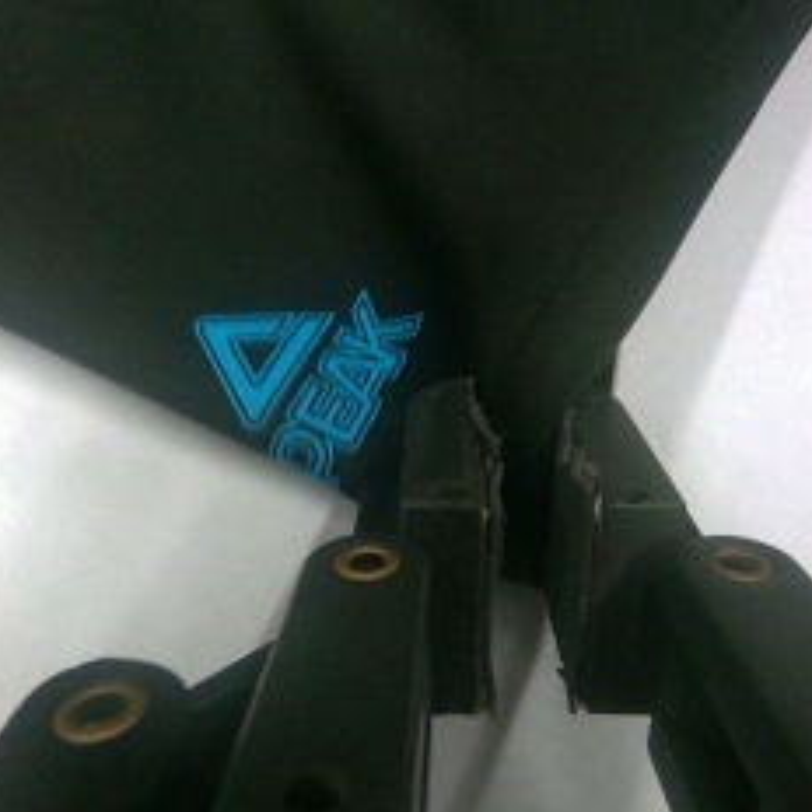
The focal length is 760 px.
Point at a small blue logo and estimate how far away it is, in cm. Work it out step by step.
Position in the image: (330, 411)
Opposite edges: (207, 315), (380, 401)
Apparent size = √((380 − 207)² + (401 − 315)²) = 193 px
True size ≈ 2.7 cm
Depth = focal length × true size / apparent size = 760 × 2.7 / 193 = 10.6 cm
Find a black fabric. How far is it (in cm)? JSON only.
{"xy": [124, 166], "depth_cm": 11.6}
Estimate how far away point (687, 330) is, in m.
0.128
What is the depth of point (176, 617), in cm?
10.9
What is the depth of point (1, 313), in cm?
10.7
